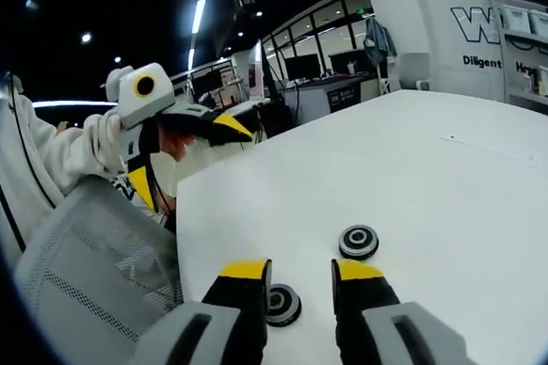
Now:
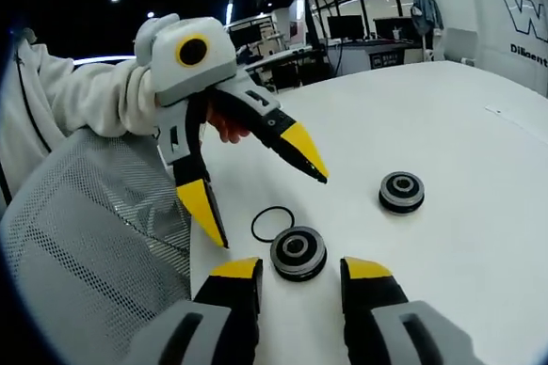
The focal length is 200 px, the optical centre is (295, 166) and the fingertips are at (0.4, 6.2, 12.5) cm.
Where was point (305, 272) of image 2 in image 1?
[285, 319]
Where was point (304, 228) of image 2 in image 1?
[280, 285]
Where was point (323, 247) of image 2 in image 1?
[297, 298]
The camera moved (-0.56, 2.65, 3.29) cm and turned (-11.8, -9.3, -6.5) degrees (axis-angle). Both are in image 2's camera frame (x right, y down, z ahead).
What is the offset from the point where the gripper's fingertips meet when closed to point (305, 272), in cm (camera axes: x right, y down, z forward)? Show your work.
Same point in image 1: (285, 319)
Lens distortion: too large to triangulate
Estimated depth: about 12.4 cm
Right of the camera: about 0.7 cm
Down from the camera: about 7.4 cm
Offset = (right, down, depth) - fingertips = (0.7, 7.4, 12.4) - (0.4, 6.2, 12.5) = (0.3, 1.2, -0.1) cm
Between the fingers? maybe
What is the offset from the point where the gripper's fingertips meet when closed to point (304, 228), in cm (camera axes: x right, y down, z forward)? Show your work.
Same point in image 1: (280, 285)
Lens distortion: too large to triangulate
Estimated depth: about 15.1 cm
Right of the camera: about 0.7 cm
Down from the camera: about 4.9 cm
Offset = (right, down, depth) - fingertips = (0.7, 4.9, 15.1) - (0.4, 6.2, 12.5) = (0.3, -1.3, 2.6) cm
Between the fingers? no
